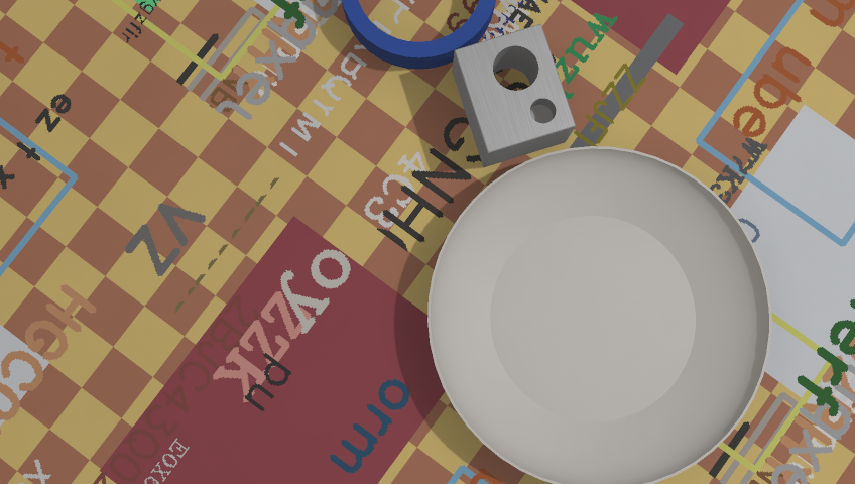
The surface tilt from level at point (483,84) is 0 deg.
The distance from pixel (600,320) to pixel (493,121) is 5.3in.
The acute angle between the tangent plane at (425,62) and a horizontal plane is 89 deg.
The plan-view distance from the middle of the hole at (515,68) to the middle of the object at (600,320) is 5.8in.
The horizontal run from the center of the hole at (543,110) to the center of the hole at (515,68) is 1.1in.
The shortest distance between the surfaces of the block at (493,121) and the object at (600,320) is 0.3in.
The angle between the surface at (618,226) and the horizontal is 0 deg.
